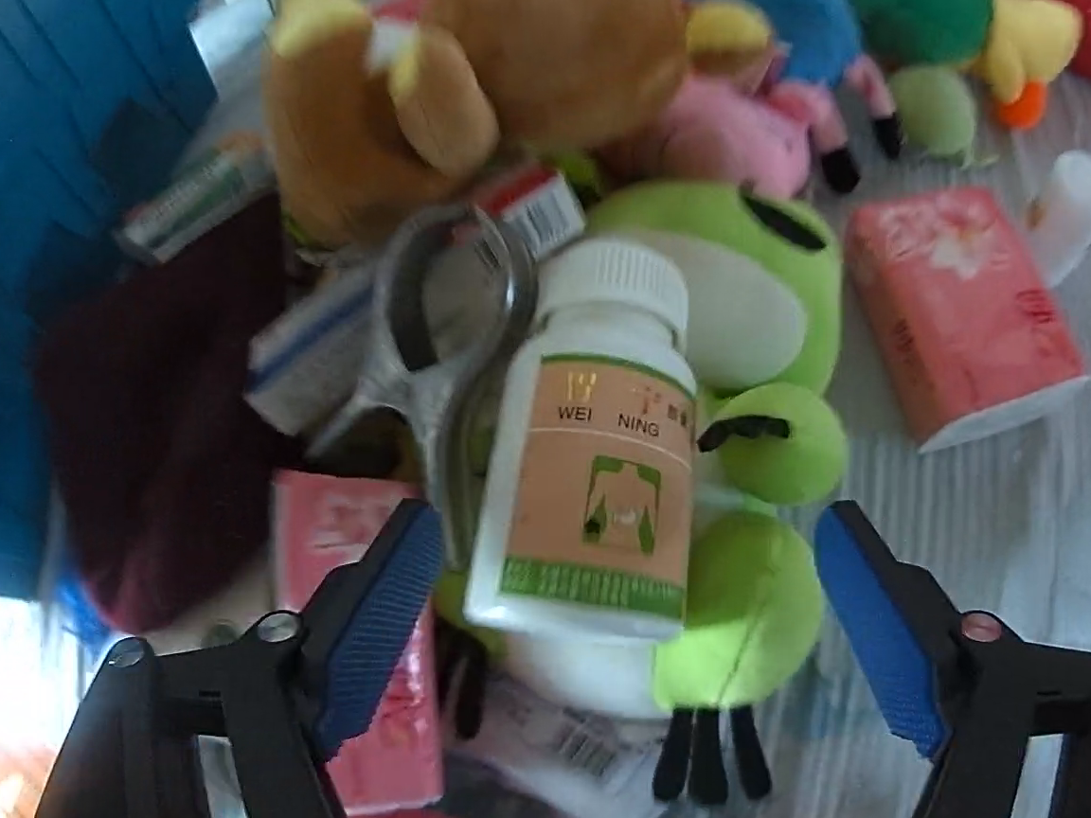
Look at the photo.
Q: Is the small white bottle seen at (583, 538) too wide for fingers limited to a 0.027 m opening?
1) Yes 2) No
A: 1
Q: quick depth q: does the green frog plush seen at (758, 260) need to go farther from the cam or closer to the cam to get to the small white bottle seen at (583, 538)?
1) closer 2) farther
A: 1
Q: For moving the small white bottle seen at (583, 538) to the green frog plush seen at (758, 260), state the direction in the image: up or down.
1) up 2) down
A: 1
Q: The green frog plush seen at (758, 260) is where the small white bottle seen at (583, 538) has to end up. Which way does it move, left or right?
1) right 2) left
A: 1
